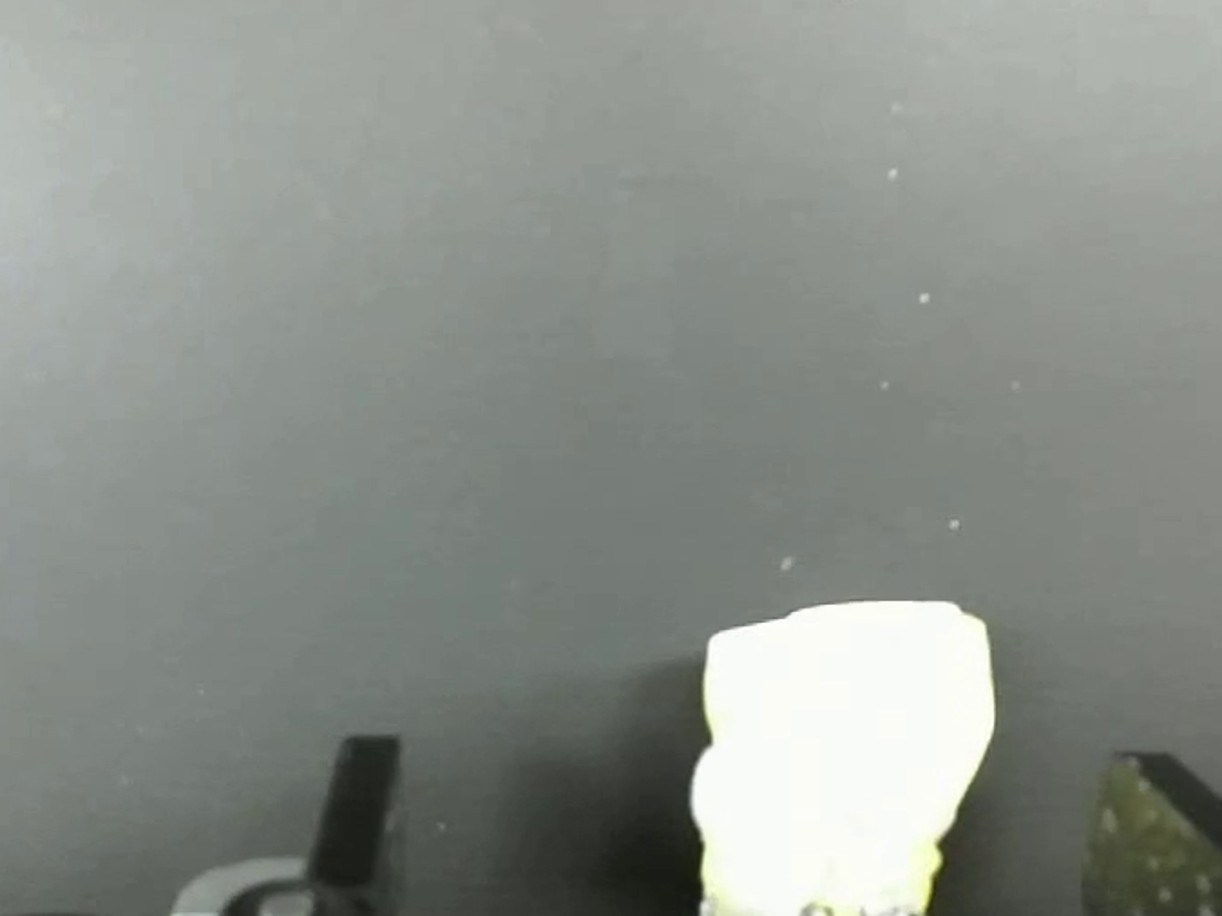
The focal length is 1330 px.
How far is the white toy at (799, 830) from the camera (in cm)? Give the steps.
Actual size ≈ 3.3 cm
Endpoints: (694, 818), (940, 846)
Size in pixels = √((940 − 694)² + (846 − 818)²) = 248 px
Depth = focal length × actual size / size in pixels = 1330 × 3.3 / 248 = 17.7 cm
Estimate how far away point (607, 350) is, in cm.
18.9
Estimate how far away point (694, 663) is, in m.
0.194
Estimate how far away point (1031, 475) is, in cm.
19.0
